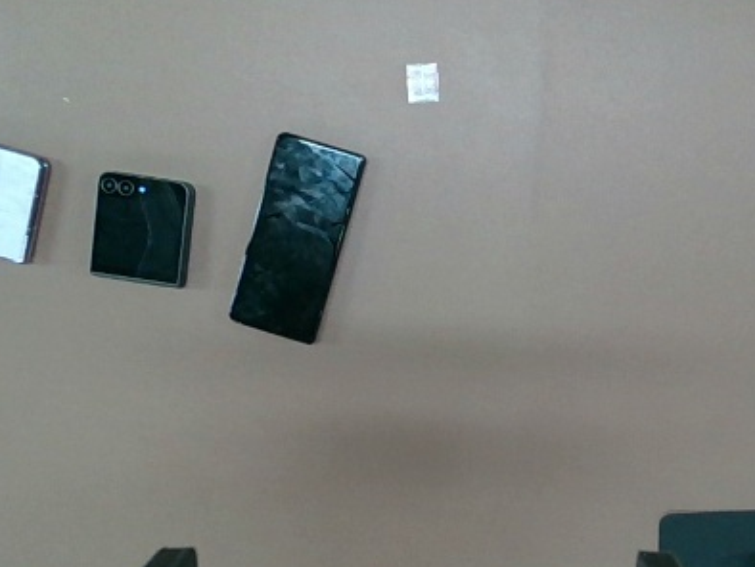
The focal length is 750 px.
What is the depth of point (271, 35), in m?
0.57
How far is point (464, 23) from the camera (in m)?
0.57
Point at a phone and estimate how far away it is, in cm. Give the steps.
Location: (313, 179)
Edges: (270, 331), (322, 145)
Span in pixels = √((322 − 270)² + (331 − 145)²) = 193 px
True span ≈ 15.4 cm
Distance = focal length × true span / span in pixels = 750 × 15.4 / 193 = 59.8 cm
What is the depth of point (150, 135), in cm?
58.3
